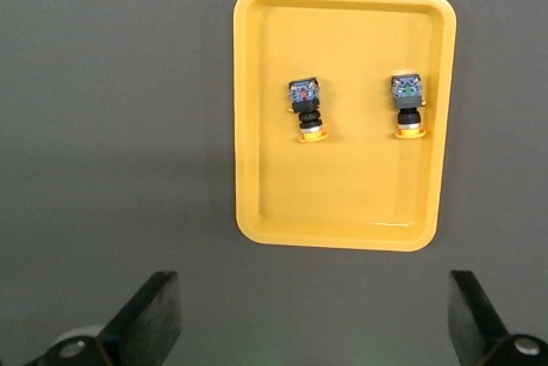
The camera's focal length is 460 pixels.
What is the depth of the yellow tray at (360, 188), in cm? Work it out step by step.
True size ≈ 26.4 cm
Edge pixels: (235, 112), (446, 123)
Size in the image = sqrt((446 - 235)^2 + (123 - 112)^2) = 211 px
Distance from the camera = focal length * true size / size in the image = 460 * 26.4 / 211 = 57.6 cm
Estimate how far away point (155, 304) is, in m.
0.13
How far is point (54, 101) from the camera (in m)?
0.61
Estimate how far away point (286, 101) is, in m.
0.60
